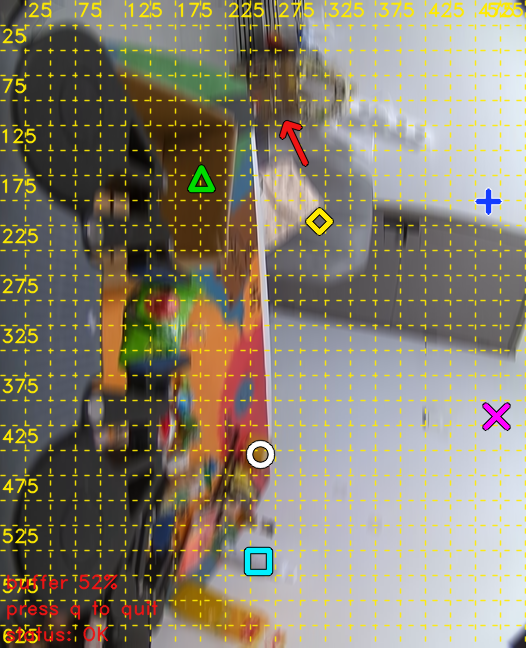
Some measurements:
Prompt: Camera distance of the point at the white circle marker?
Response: 700 millimetres

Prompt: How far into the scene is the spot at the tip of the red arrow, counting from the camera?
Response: 1483 millimetres

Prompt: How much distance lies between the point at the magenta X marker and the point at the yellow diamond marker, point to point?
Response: 1381 millimetres

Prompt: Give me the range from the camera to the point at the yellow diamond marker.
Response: 1093 millimetres

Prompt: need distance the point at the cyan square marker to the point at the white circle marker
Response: 357 millimetres

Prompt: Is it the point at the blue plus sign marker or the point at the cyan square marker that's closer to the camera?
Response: the point at the cyan square marker

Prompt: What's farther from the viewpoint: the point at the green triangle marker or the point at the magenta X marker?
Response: the point at the magenta X marker

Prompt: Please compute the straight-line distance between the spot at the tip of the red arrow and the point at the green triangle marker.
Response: 1573 millimetres

